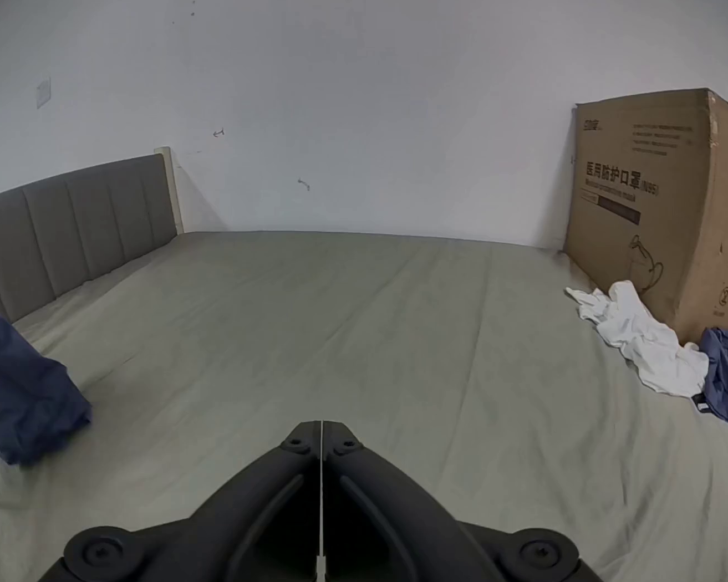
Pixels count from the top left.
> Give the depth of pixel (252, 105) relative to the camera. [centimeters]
95 centimeters.
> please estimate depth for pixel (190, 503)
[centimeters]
22 centimeters.
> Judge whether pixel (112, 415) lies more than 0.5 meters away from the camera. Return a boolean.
False
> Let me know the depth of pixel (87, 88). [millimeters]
939 millimeters.
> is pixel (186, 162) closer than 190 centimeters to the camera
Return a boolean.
True
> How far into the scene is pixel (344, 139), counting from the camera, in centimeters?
97 centimeters.
